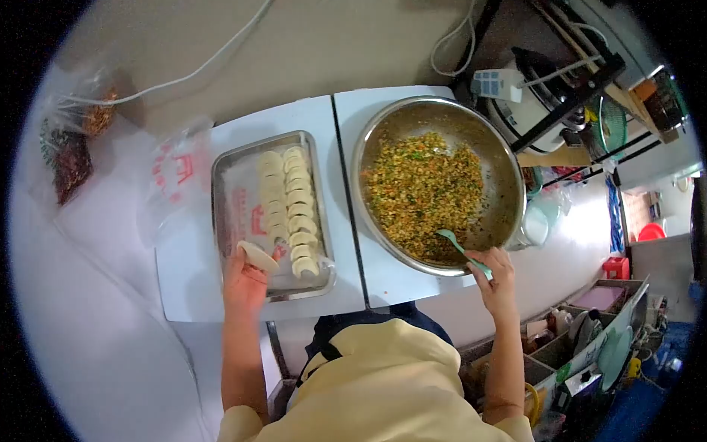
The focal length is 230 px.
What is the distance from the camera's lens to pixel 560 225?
1307 mm

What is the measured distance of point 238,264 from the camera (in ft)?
0.953

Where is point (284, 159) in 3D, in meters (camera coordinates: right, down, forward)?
(-0.157, -0.141, 0.495)

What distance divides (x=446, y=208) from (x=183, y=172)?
65.6cm

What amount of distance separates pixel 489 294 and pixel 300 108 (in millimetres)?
584

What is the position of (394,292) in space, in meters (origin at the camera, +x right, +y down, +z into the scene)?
(0.085, 0.149, 0.462)

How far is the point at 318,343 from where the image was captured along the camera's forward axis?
1.349 feet

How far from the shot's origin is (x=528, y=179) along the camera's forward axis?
84.9 cm

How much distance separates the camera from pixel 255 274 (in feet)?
1.086

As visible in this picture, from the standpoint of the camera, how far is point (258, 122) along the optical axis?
0.529 m

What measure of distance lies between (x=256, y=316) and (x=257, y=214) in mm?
252

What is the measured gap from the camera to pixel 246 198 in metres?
0.497

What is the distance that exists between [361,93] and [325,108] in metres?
0.099

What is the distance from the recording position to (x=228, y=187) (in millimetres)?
493

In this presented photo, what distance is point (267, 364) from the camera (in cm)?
106.6

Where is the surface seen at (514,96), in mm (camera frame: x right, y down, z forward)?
(328, -262, 337)

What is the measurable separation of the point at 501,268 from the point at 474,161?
0.930ft
